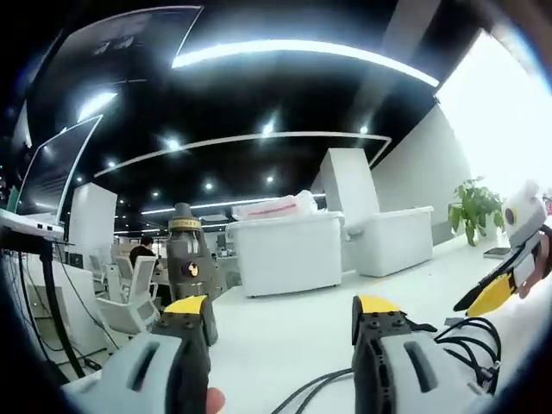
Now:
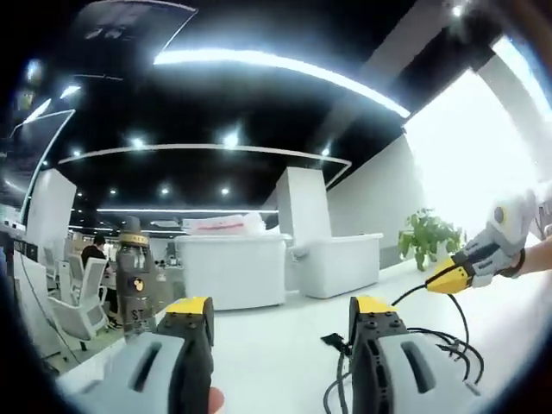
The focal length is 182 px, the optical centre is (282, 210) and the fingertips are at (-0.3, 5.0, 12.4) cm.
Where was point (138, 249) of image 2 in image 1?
[191, 234]
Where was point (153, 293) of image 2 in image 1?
[209, 278]
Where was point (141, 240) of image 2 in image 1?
[193, 224]
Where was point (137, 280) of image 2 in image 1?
[192, 265]
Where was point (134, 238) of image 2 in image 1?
[186, 223]
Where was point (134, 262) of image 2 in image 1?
[187, 248]
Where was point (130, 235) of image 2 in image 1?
[181, 220]
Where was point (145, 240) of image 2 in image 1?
[197, 224]
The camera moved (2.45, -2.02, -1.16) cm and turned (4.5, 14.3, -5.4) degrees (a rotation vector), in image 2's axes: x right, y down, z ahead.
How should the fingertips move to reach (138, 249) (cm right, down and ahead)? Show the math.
Match in image 1: (191, 234)
Lens distortion: too large to triangulate
Depth ≈ 22.9 cm
Right of the camera ≈ -24.1 cm
Down from the camera ≈ 6.6 cm
From the fingertips = (right, down, depth) - fingertips = (-24.1, 6.6, 22.9) - (-0.3, 5.0, 12.4) = (-23.8, 1.6, 10.5) cm
Would closing now pinch that exact spot? no
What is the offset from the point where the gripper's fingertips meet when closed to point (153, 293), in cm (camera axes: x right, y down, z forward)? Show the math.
Match in image 1: (209, 278)
Lens distortion: too large to triangulate
Depth ≈ 23.4 cm
Right of the camera ≈ -22.4 cm
Down from the camera ≈ 14.6 cm
From the fingertips = (right, down, depth) - fingertips = (-22.4, 14.6, 23.4) - (-0.3, 5.0, 12.4) = (-22.1, 9.6, 11.0) cm
Would closing now pinch that exact spot? no
